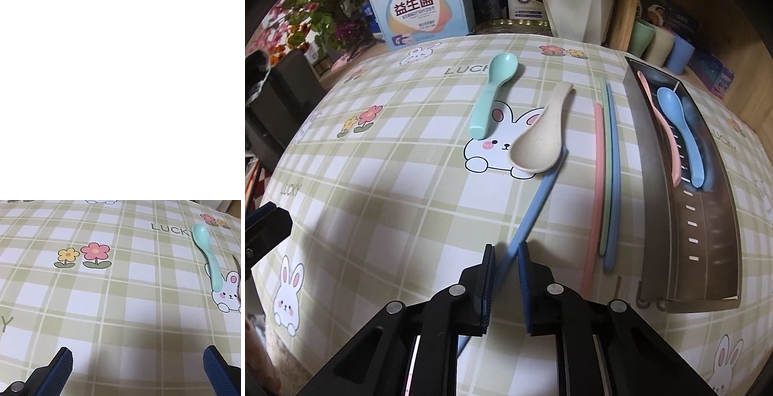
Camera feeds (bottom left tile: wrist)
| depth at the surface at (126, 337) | 0.193 m |
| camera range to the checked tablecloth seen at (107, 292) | 0.225 m |
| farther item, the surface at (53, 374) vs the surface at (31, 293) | the surface at (31, 293) |
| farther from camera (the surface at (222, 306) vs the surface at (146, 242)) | the surface at (146, 242) |
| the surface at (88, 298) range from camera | 0.217 m |
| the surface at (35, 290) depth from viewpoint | 0.214 m |
